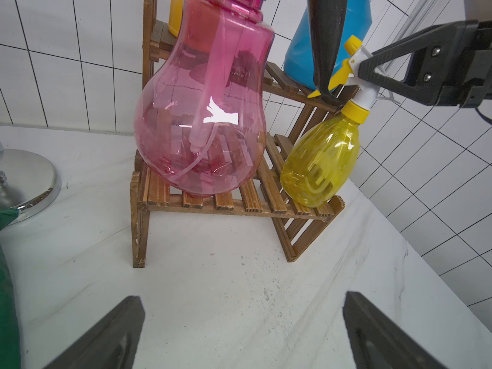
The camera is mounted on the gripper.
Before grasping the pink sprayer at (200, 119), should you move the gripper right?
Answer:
no
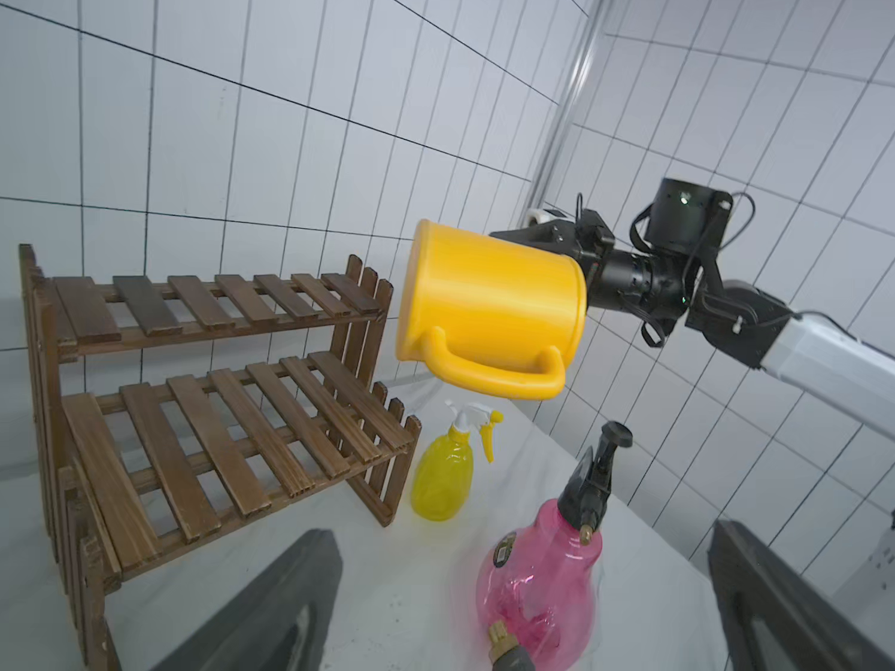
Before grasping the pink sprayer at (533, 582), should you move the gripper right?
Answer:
yes
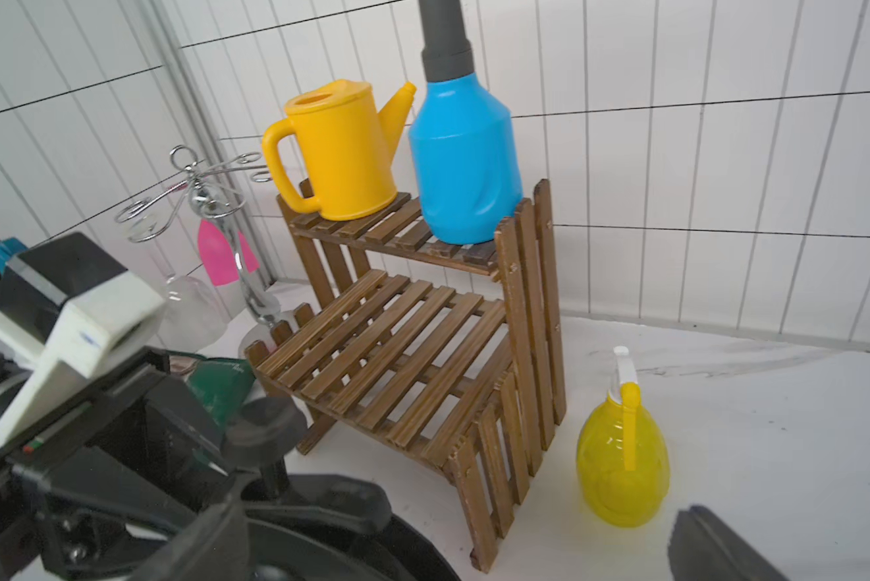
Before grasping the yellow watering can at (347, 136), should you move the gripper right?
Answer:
no
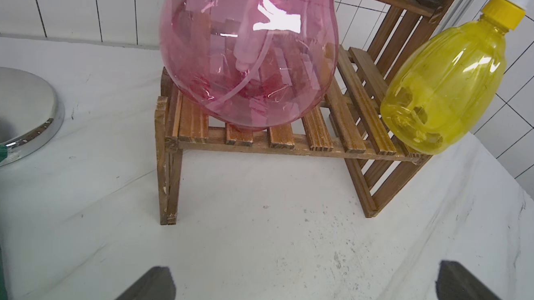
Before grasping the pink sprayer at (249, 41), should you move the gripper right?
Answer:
no
